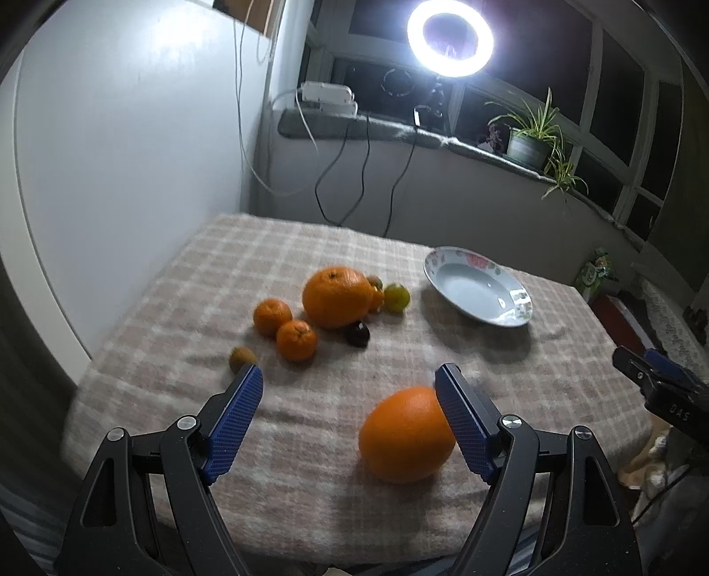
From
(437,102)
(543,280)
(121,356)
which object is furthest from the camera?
(437,102)

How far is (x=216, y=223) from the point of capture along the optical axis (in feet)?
1.420

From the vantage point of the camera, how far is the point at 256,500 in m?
0.145

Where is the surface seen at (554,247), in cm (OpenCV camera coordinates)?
(72.1, -16.4, 75.2)

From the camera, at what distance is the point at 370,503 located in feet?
0.519

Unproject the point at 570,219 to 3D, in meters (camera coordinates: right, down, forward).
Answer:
(0.755, -0.258, 0.677)

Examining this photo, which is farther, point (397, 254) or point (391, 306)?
point (397, 254)

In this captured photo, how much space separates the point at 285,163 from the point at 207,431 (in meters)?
0.717

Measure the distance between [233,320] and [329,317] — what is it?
0.347ft

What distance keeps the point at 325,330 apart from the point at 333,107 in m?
0.610

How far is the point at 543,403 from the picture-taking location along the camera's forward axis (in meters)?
0.242

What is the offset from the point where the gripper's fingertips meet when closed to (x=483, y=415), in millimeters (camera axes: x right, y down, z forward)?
(45, 5, -54)

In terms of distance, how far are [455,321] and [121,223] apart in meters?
0.441

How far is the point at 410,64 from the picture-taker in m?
1.020

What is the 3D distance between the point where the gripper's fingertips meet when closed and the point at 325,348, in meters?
0.143

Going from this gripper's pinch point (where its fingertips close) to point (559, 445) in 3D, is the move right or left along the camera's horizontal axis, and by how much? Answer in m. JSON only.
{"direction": "right", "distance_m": 0.066}

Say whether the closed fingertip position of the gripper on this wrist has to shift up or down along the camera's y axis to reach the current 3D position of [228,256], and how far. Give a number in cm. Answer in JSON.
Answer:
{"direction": "up", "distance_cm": 9.0}

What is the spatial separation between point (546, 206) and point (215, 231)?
0.903 metres

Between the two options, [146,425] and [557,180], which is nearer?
[146,425]

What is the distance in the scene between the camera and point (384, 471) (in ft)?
0.485

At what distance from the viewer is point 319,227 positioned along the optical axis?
475 mm

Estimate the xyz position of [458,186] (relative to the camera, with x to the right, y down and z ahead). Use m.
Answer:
(0.301, -0.299, 0.669)

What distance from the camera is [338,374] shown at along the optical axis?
248 millimetres

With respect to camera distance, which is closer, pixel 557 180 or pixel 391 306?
pixel 391 306

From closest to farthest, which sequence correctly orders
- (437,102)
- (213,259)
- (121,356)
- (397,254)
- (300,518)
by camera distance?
(300,518) < (121,356) < (213,259) < (397,254) < (437,102)

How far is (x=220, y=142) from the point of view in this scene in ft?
1.383

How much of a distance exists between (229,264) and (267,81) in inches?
20.75
